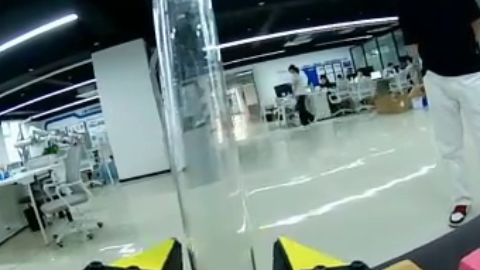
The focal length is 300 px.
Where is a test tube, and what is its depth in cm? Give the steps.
Location: (192, 84)
Endpoints: (174, 171), (237, 160)
Size in the image = sqrt((237 - 174)^2 + (171 - 160)^2) = 64 px
Physical size: about 2.2 cm
Distance = focal length * physical size / size in the image = 300 * 2.2 / 64 = 10.3 cm
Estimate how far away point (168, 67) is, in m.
0.107
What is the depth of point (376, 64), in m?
5.596
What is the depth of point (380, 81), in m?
5.443
